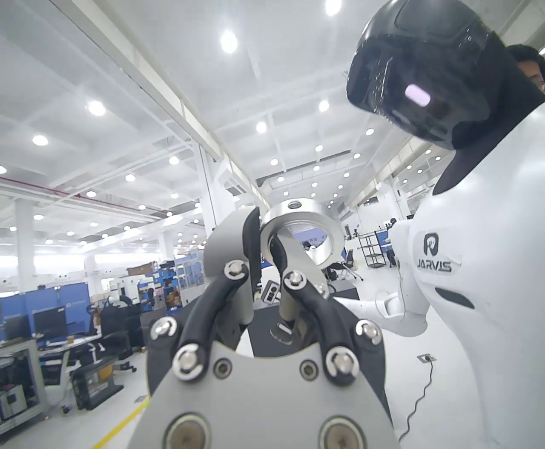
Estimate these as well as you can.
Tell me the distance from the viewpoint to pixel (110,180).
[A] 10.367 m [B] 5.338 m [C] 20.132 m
[B]
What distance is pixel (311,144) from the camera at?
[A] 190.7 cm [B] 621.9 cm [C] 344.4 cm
[B]
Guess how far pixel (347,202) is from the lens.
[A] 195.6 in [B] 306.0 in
[B]
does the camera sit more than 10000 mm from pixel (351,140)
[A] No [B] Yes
[A]
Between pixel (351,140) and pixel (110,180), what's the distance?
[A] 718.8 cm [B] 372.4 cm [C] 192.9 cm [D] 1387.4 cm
[A]
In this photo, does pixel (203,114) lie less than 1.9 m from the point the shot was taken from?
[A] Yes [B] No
[B]
